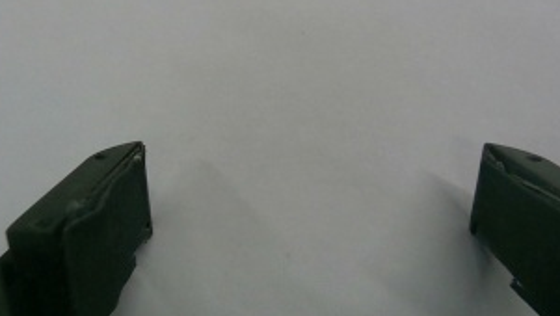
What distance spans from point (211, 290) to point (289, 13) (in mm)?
92

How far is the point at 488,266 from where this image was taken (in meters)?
0.10

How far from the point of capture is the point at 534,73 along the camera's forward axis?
0.13 metres

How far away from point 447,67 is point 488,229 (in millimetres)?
61

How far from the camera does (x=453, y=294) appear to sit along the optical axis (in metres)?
0.10

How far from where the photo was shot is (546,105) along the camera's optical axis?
12.3 cm

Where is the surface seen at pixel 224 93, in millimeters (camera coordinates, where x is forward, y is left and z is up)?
(121, 17, 19)

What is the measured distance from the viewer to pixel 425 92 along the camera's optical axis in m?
0.12

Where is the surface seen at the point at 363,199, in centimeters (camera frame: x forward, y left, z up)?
(10.8, -2.2, -1.1)

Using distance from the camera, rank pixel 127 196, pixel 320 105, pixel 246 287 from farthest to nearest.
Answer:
pixel 320 105
pixel 246 287
pixel 127 196

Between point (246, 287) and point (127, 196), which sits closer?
point (127, 196)

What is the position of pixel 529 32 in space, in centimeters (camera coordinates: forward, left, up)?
(13.6, -8.5, 4.3)

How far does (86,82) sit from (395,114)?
94 millimetres

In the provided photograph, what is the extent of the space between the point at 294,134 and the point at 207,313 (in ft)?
0.17

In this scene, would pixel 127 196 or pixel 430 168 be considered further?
pixel 430 168

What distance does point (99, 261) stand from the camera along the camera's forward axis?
0.07m

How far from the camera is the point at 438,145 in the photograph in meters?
0.12

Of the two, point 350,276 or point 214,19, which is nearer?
point 350,276

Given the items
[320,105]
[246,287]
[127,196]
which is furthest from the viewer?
[320,105]

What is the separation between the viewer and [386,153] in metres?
0.11

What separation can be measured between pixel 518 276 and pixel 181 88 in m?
0.10

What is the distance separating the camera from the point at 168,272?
0.323 feet

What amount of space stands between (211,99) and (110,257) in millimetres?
61
